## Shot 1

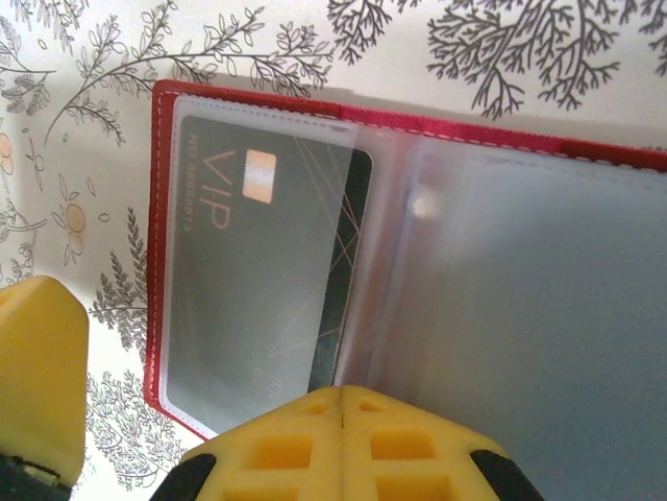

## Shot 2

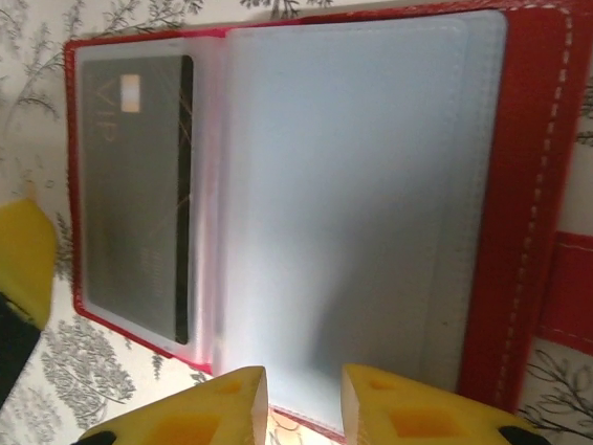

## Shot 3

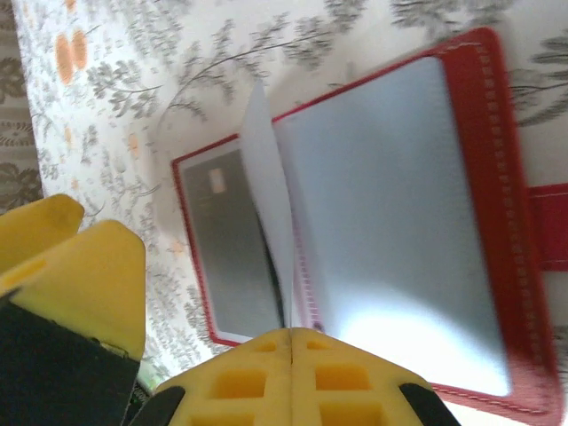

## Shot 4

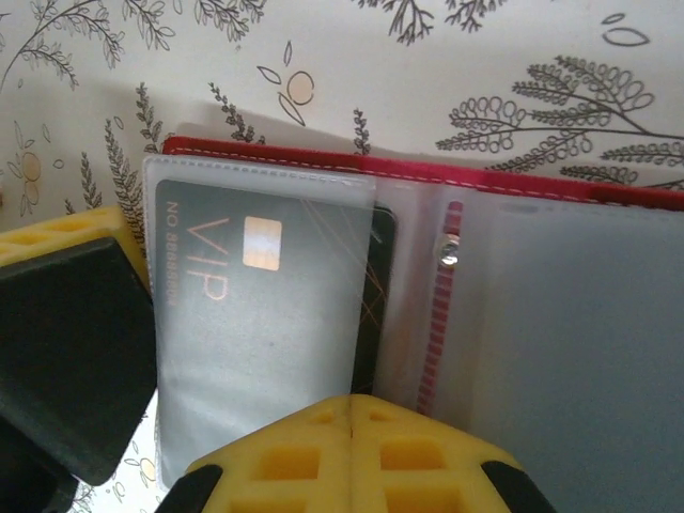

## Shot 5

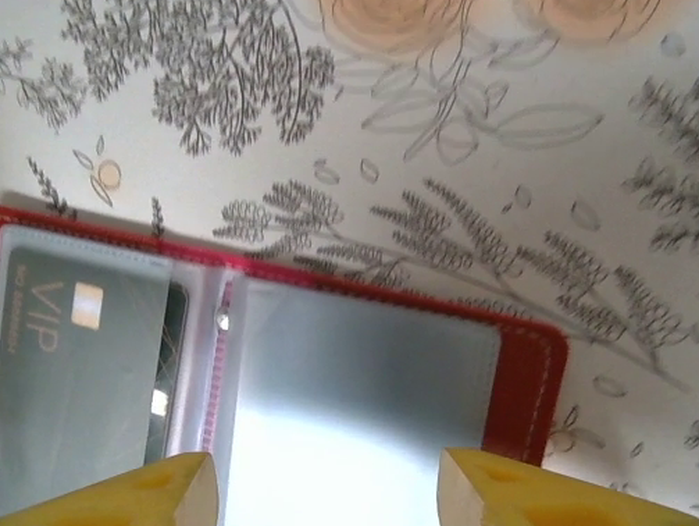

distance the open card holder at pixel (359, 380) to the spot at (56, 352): 8.2 centimeters
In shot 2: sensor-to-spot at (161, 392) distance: 15.2 centimeters
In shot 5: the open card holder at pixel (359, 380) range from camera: 13.1 centimeters
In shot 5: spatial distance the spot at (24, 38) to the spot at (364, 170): 10.7 centimeters
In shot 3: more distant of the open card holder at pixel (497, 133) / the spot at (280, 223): the spot at (280, 223)
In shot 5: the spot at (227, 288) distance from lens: 13.7 centimeters
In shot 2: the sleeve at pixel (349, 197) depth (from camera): 9.6 centimeters
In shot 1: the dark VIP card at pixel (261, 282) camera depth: 10.6 centimeters
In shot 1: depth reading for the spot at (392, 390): 9.4 centimeters
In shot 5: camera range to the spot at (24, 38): 14.8 centimeters
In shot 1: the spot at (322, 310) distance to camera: 9.7 centimeters
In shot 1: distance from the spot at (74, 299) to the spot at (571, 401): 10.7 centimeters
